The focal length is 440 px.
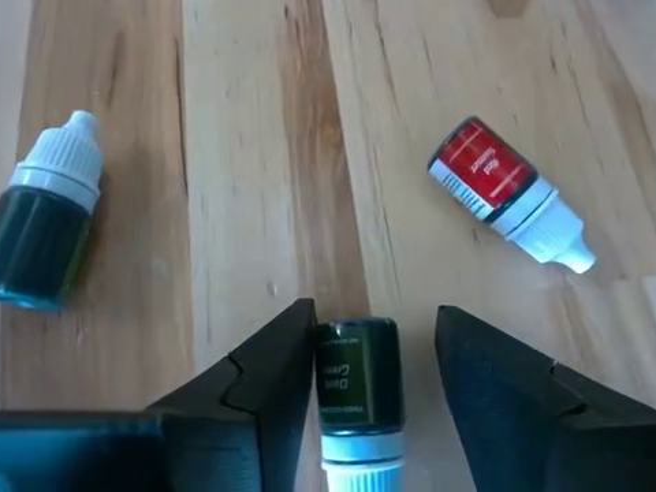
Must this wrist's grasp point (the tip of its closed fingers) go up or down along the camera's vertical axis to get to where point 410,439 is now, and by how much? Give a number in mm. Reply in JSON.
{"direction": "down", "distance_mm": 25}

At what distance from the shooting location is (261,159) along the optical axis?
12.4 centimetres

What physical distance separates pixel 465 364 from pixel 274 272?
0.170 feet

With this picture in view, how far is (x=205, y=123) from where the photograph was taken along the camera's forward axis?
0.413 feet

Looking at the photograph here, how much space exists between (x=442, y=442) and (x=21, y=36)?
16.0cm

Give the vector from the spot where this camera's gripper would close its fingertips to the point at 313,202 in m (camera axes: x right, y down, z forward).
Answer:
(-0.018, -0.032, 0.012)

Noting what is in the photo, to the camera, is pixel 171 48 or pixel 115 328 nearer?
pixel 115 328

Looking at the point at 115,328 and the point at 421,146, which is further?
the point at 421,146

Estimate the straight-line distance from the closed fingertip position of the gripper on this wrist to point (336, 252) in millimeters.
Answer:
23

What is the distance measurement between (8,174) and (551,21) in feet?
0.562

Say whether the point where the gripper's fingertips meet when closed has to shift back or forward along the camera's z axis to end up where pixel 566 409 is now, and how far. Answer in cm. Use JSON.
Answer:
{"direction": "back", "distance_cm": 4.9}

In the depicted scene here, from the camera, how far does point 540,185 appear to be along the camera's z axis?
10.7cm

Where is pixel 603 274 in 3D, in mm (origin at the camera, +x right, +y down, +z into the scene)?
(76, 8, 119)

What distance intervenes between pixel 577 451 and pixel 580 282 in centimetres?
7.5

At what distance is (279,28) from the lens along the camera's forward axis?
138 mm

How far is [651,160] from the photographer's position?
13.2 centimetres

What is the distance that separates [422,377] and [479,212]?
44 millimetres

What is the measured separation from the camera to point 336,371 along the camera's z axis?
0.303 ft

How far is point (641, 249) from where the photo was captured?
0.402 feet

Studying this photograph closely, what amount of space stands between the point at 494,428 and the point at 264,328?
46mm

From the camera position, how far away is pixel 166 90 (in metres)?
0.128

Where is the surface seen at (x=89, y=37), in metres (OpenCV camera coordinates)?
(-0.070, -0.061, 0.132)

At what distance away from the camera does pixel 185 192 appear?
0.391 ft

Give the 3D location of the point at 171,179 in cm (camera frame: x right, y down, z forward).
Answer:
(-4.2, -1.8, 12.0)
